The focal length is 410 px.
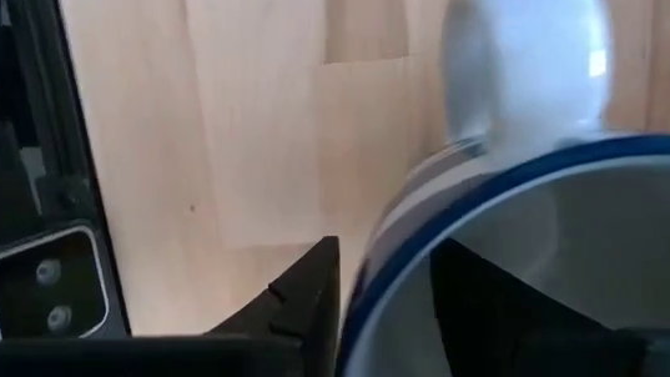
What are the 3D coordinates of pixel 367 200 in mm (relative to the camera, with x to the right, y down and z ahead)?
(13, 5, 160)

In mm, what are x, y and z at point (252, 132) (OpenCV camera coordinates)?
(-32, -22, 160)

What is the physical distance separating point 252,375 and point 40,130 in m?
0.18

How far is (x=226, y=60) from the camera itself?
156 mm

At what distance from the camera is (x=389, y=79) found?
14.9 cm

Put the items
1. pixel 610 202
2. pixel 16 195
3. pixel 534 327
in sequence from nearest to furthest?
pixel 534 327 → pixel 610 202 → pixel 16 195

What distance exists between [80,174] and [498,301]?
17.1 centimetres

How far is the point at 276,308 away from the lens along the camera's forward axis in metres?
0.07

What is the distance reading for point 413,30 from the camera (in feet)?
0.47

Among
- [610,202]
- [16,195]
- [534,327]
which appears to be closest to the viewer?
[534,327]

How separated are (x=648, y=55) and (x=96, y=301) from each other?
0.751 feet

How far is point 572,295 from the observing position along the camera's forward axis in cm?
12.8

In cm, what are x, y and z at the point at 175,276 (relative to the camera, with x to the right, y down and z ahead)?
(-7.0, 3.8, 17.9)

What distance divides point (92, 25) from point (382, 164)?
4.95 inches

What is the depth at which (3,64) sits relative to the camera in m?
0.16

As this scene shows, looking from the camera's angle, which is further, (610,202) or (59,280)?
(59,280)

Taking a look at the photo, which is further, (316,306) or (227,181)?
(227,181)

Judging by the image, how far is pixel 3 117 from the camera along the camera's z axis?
154mm

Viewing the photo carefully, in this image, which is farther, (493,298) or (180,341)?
(493,298)

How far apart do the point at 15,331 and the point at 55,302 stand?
0.050ft

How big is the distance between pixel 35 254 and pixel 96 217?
0.098 feet

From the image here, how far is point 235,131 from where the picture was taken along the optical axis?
0.529ft

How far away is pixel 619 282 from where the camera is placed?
0.396ft
